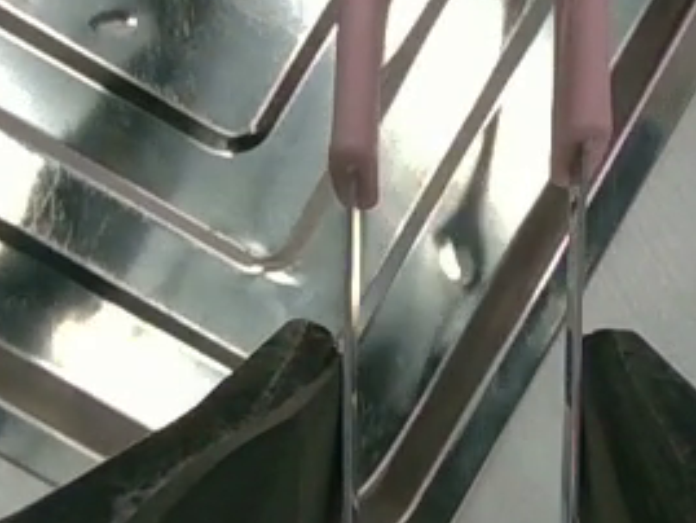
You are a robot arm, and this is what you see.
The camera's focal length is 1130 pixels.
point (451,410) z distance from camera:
27 cm
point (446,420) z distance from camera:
27 cm
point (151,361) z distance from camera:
28 cm
